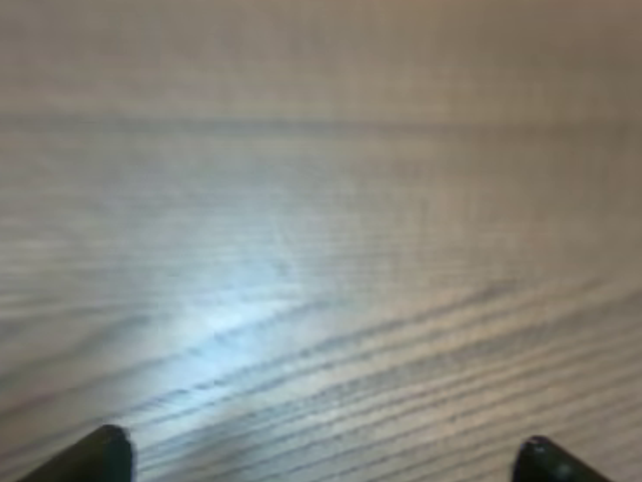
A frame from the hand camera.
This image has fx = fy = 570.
Of the spot at pixel (x=588, y=33) and the spot at pixel (x=216, y=2), the camera is closer to the spot at pixel (x=216, y=2).
In this image, the depth of the spot at pixel (x=481, y=25) is roughly 34.4 centimeters.
Along the camera's viewing axis, the spot at pixel (x=211, y=239) is 26.0 centimeters out.
From the lens, the spot at pixel (x=381, y=465) is about 25.8 centimeters away.
The camera sees the spot at pixel (x=308, y=46) at a depth of 30.2 centimeters.
The estimated depth of the spot at pixel (x=404, y=28) from the camera is 32.5 centimeters.
The spot at pixel (x=381, y=465) and the spot at pixel (x=404, y=28) sit about 23.6 centimeters from each other.
